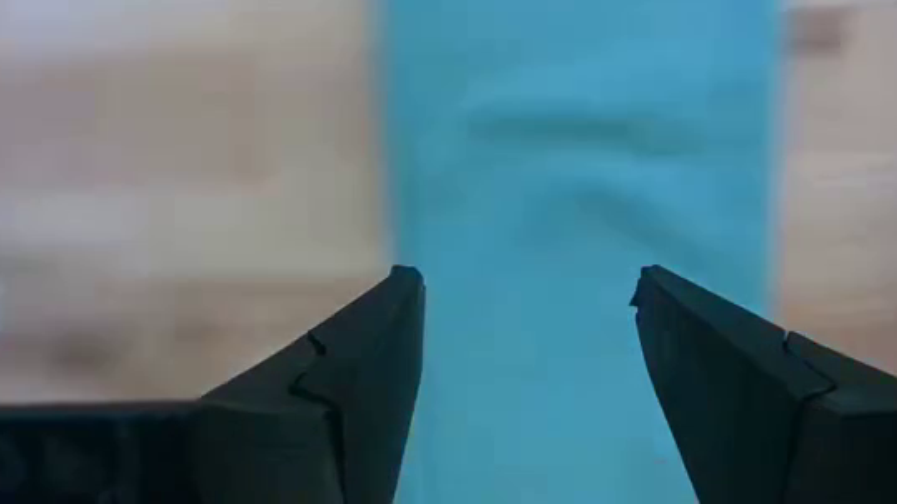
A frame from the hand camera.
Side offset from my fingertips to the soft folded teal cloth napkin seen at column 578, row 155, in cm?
right by 1.5 centimetres

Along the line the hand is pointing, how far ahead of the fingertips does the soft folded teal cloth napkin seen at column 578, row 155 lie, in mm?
63 millimetres

